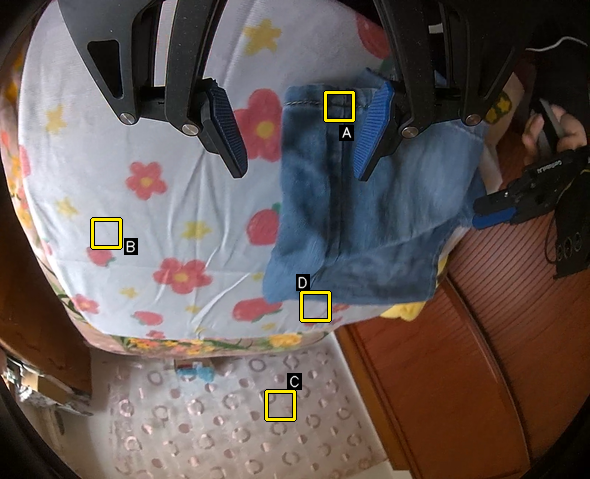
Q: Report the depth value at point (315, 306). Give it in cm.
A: Roughly 38.4 centimeters.
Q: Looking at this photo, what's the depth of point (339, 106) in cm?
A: Around 12.3 centimeters.
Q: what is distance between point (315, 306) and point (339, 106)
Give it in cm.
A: About 33.1 centimeters.
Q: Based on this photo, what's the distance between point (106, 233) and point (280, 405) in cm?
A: I'd say 203.9 centimeters.
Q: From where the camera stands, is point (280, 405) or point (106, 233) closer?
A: Point (106, 233) sits closer.
